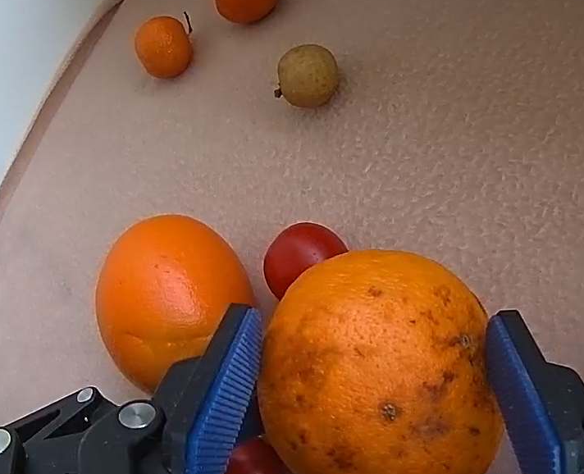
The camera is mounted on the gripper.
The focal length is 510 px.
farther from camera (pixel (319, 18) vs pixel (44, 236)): pixel (44, 236)
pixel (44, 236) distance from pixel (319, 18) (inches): 9.0
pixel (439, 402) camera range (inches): 4.2
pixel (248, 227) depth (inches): 8.8
